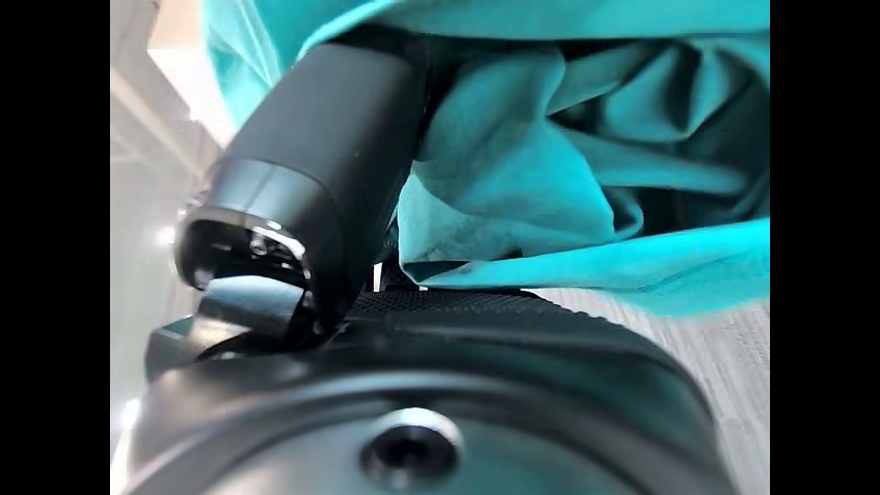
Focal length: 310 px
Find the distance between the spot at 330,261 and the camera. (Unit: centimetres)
6.4

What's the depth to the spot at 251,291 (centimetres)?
6.2

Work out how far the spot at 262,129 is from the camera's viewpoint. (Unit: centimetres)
6.9

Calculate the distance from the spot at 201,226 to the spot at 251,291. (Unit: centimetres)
1.6

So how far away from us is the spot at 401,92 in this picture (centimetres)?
8.0

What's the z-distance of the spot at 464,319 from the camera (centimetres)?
7.1

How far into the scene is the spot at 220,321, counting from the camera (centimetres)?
6.2

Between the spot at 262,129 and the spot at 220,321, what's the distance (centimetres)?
4.1

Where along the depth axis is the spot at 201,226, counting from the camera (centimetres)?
6.1

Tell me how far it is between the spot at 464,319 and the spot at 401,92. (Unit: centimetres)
5.8

